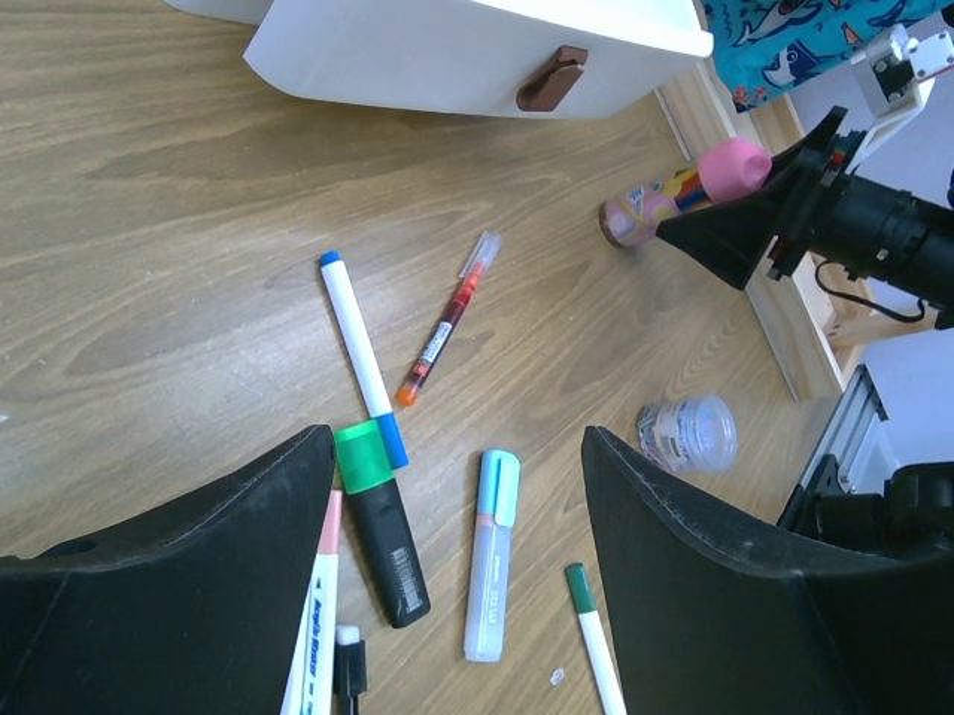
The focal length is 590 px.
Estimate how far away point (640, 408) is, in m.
0.48
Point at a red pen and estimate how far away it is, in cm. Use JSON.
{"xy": [444, 325], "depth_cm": 35.7}
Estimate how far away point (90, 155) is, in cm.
25.9
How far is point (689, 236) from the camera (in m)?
0.43
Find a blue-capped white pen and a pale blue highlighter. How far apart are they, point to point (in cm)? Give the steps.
Blue-capped white pen: pixel (358, 350), depth ≈ 31.6 cm
Pale blue highlighter: pixel (492, 574), depth ≈ 33.3 cm
Offset across the image ≈ 14.7 cm
Depth offset = 33.3 − 31.6 = 1.7 cm
Straight-line distance = √(offset across the image² + depth offset²) = √(14.7² + 1.7²) = 14.8 cm
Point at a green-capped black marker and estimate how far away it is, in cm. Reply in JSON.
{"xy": [388, 544], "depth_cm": 29.5}
